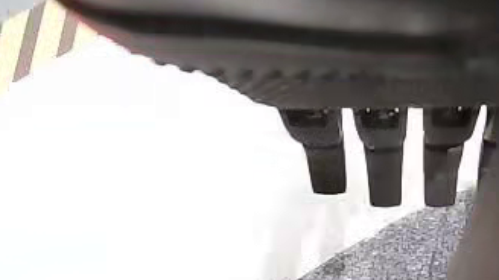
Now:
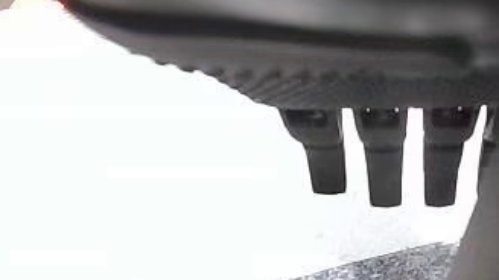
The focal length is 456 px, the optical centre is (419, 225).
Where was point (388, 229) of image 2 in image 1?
[321, 241]
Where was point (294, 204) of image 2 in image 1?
[233, 246]
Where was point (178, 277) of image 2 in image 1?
out of view
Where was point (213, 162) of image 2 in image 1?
[149, 232]
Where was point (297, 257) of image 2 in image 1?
out of view
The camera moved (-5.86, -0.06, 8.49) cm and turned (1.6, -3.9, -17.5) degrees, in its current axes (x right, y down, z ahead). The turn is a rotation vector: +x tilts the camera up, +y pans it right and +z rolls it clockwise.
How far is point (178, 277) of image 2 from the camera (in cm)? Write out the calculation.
In image 1: out of view, so can't triangulate
Depth ≈ 52.2 cm
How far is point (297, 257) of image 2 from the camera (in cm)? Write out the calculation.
In image 1: out of view, so can't triangulate
Depth ≈ 54.4 cm
